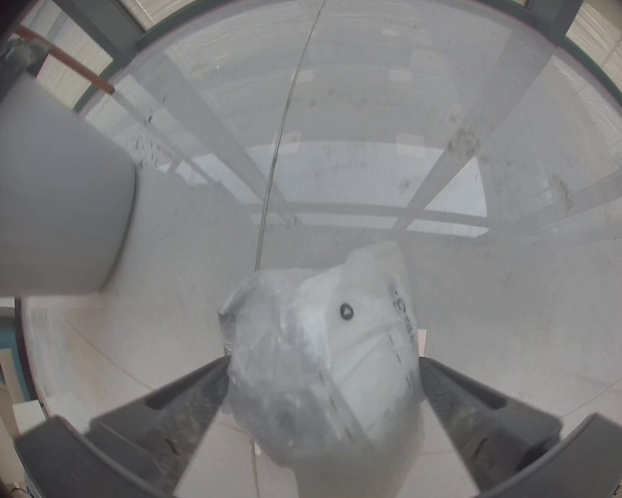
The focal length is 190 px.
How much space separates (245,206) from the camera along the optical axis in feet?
0.479

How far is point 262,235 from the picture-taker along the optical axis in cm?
13.8

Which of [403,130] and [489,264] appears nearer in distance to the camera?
[489,264]

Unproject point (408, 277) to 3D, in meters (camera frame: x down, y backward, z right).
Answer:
(0.017, -0.113, 0.062)

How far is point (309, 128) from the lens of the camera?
15.3cm

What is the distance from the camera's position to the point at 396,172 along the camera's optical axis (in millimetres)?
130

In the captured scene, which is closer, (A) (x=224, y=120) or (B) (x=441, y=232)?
(B) (x=441, y=232)

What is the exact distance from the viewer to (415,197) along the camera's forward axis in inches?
4.84

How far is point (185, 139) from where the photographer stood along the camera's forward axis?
18.1cm

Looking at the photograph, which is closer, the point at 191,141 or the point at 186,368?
the point at 186,368

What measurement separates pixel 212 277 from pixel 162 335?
0.077 meters

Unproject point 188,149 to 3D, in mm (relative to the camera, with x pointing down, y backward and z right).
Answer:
(-105, -176, -129)

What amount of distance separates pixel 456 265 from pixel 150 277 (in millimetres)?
251

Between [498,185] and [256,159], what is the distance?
0.197 m

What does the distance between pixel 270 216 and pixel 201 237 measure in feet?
0.200

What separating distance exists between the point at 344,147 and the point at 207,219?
0.123 metres

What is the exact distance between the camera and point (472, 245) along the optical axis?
0.353 feet

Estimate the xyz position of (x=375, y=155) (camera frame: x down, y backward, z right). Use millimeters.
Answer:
(-71, -136, 47)

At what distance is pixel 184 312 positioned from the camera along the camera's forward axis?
13.8 centimetres

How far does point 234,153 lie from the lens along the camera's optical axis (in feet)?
0.529

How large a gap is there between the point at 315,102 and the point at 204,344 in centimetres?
22.4
